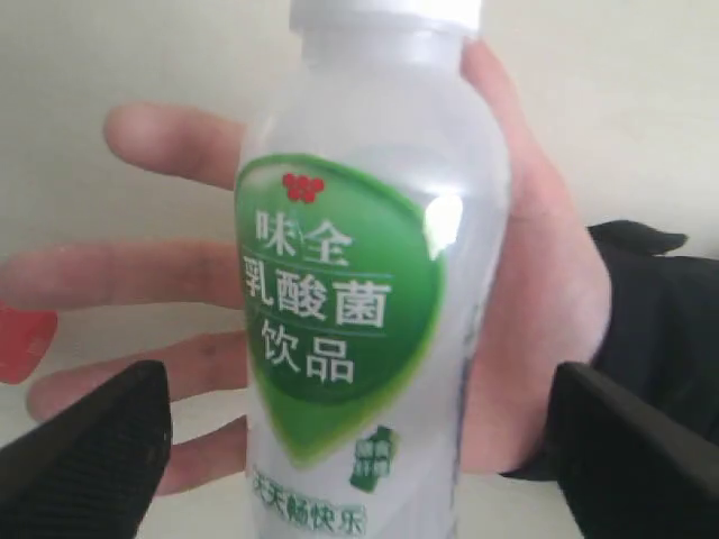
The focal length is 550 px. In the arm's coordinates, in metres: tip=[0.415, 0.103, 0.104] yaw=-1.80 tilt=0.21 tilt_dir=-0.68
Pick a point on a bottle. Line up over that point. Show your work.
Bottle: at (373, 190)
Where the gripper would land: (355, 395)
Error right in the image ≈ 0.001 m
Error up in the image ≈ 0.045 m
Image right, in the arm's axes = (cos(yaw), sin(yaw)) = (cos(-1.80), sin(-1.80)) = (-0.227, -0.974)
Image up, in the arm's axes = (-sin(yaw), cos(yaw)) = (0.974, -0.227)
Move = error right × image right + error up × image up = 0.001 × (-0.227, -0.974) + 0.045 × (0.974, -0.227) = (0.044, -0.011) m
Target = tip + move = (0.415, 0.103) + (0.044, -0.011) = (0.459, 0.092) m
Length of the move = √(0.044² + (-0.011)²) = 0.045 m
Already lined up (within 0.02 m)? 0.045 ≥ 0.02, so no
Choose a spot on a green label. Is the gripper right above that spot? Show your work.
Green label: at (343, 277)
Where the gripper would land: (355, 395)
Error right in the image ≈ -0.004 m
Error up in the image ≈ 0.029 m
Image right, in the arm's axes = (cos(yaw), sin(yaw)) = (cos(-1.80), sin(-1.80)) = (-0.227, -0.974)
Image up, in the arm's axes = (-sin(yaw), cos(yaw)) = (0.974, -0.227)
Move = error right × image right + error up × image up = -0.004 × (-0.227, -0.974) + 0.029 × (0.974, -0.227) = (0.029, -0.003) m
Target = tip + move = (0.415, 0.103) + (0.029, -0.003) = (0.444, 0.100) m
Length of the move = √(0.029² + (-0.003)²) = 0.029 m
Lined up (within 0.02 m)? 0.029 ≥ 0.02, so no
